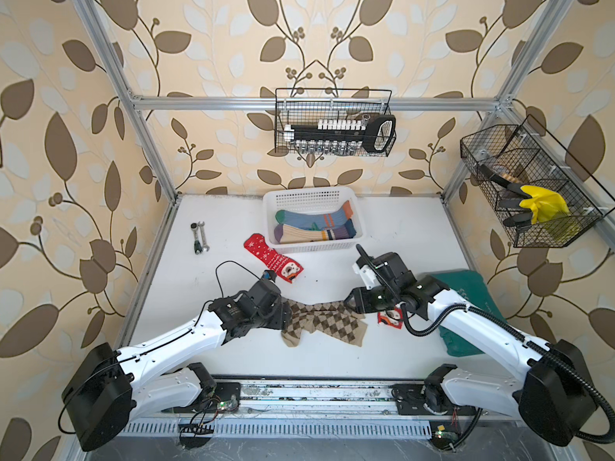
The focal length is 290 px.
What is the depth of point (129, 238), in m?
0.961
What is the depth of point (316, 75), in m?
0.885
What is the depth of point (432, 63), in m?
0.857
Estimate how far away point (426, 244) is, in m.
1.079
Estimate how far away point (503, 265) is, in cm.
94.6
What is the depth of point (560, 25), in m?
0.754
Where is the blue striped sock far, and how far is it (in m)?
(345, 212), 1.100 m
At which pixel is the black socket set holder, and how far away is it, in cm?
(377, 132), 85.1 cm
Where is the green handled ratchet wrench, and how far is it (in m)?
(198, 249), 1.045 m
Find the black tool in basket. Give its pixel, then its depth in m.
(523, 217), 0.647 m
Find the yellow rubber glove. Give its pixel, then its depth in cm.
(547, 205), 69.8 cm
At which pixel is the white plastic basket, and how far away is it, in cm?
(295, 220), 112.5 cm
